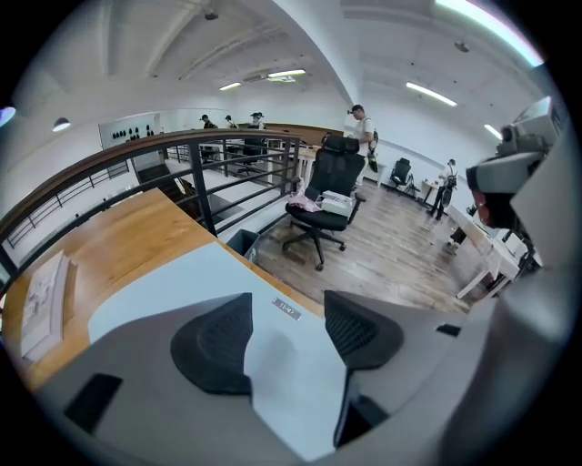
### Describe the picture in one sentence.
A fisheye view past two dark gripper fingers over a wooden table with a pale sheet on it, with a black office chair, railings and several people in a large white room beyond.

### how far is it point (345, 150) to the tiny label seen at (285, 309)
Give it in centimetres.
150.9cm

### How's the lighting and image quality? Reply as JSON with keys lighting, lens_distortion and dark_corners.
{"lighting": "bright", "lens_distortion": true, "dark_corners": true}

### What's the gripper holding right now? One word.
Nothing

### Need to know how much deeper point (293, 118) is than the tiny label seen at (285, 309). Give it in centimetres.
431.3cm

